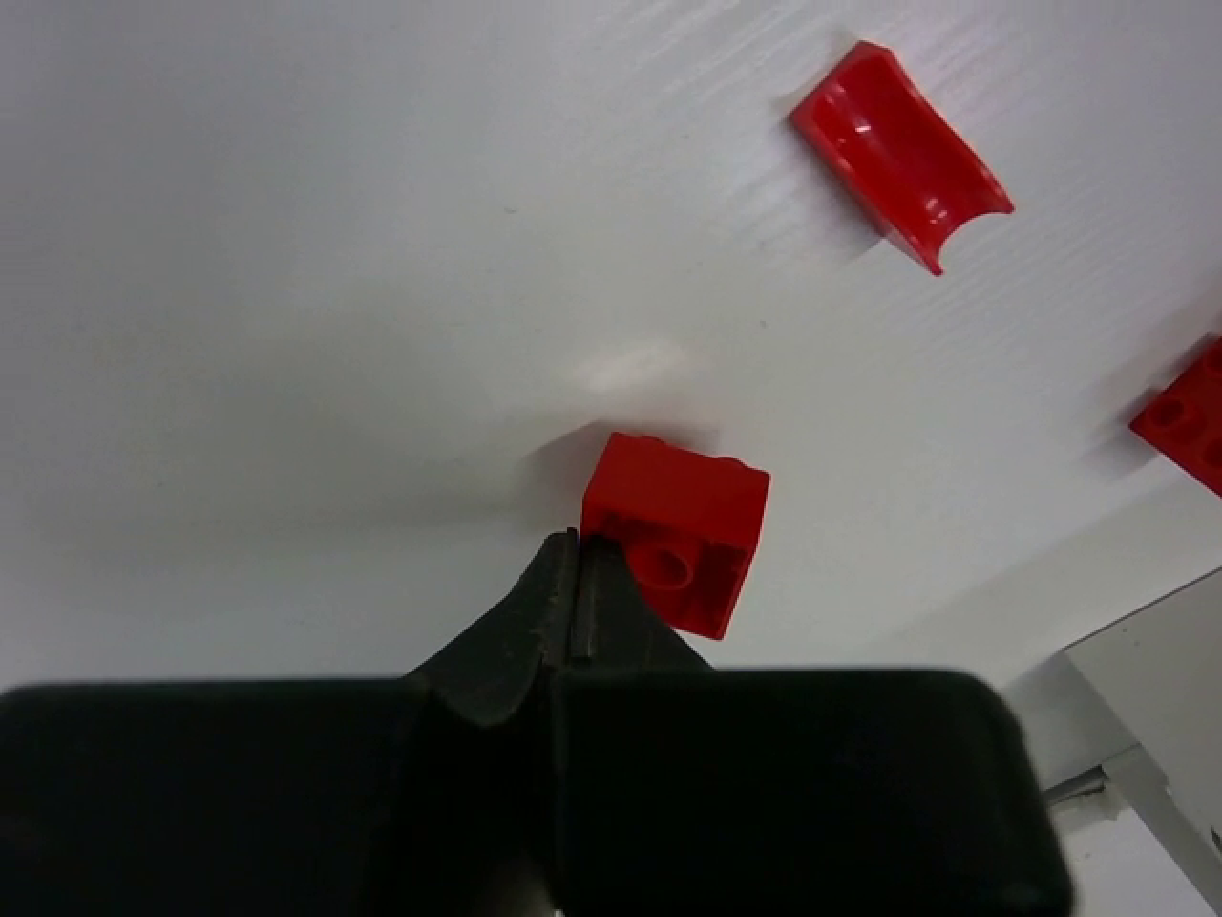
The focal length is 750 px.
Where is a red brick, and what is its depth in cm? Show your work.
Position in the image: (673, 533)
Edge pixels: (582, 499), (751, 560)
Size in pixels = sqrt((751 - 582)**2 + (560 - 499)**2) = 180 px
Real size ~ 3.2 cm
Depth = focal length * real size / size in pixels = 750 * 3.2 / 180 = 13.3 cm
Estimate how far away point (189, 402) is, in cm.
13.1
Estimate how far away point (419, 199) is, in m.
0.12
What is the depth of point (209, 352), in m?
0.13
